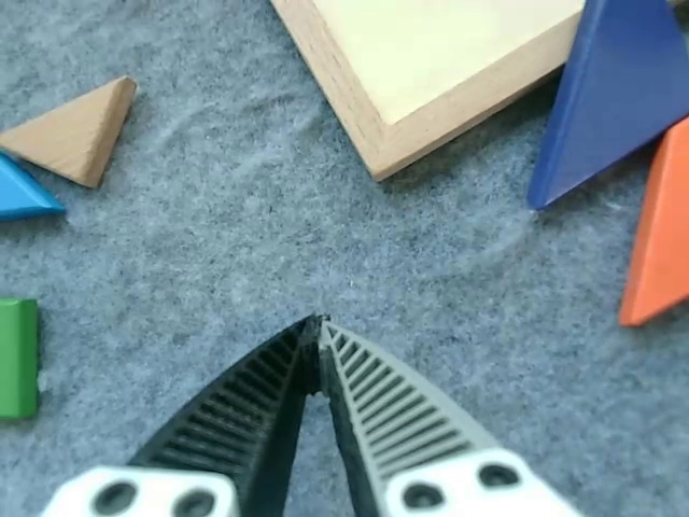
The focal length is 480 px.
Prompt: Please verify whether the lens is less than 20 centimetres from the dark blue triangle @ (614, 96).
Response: Yes

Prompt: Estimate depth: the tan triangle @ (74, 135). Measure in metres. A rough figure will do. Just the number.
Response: 0.14

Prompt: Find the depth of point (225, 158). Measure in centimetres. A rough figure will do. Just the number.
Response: 14

